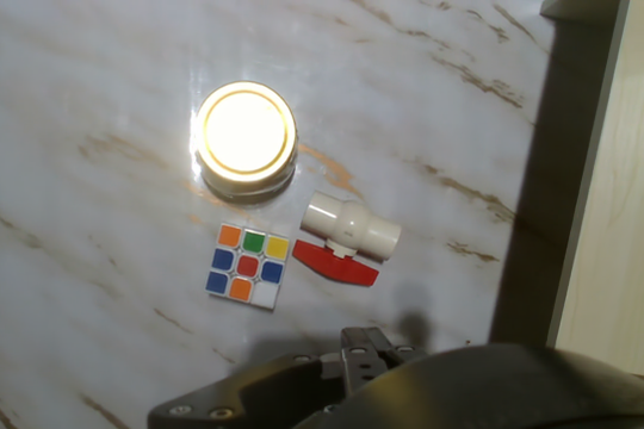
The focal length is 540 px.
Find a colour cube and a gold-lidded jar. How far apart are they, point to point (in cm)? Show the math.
Colour cube: at (245, 279), depth ≈ 40.4 cm
Gold-lidded jar: at (245, 136), depth ≈ 37.3 cm
Offset in the image plane ≈ 10.3 cm
Depth offset = 40.4 - 37.3 = 3.1 cm
Total distance = √(offset in the image plane² + depth offset²) = √(10.3² + 3.1²) = 10.8 cm
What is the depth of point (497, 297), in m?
0.46
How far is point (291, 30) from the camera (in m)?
0.46
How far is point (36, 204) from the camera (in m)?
0.45
